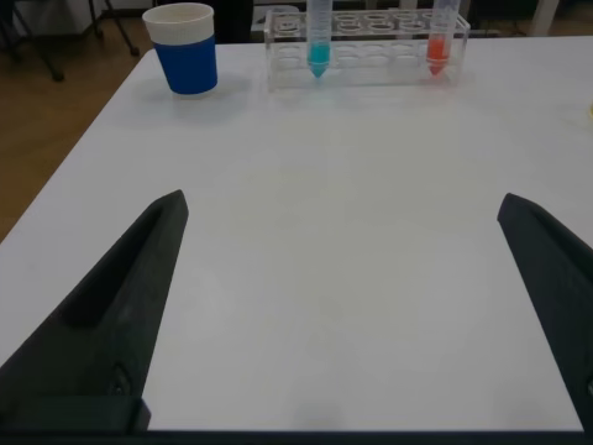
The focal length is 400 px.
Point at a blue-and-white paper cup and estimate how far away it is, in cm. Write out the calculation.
Position in the image: (188, 47)
Endpoints: (155, 50), (213, 47)
Size in the image = √((213 − 155)² + (50 − 47)²) = 58 px
Physical size ≈ 6.4 cm
Depth = focal length × physical size ÷ size in the image = 400 × 6.4 ÷ 58 = 44.1 cm
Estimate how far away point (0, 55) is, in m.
2.550
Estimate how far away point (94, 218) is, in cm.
33.5
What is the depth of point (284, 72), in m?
0.529
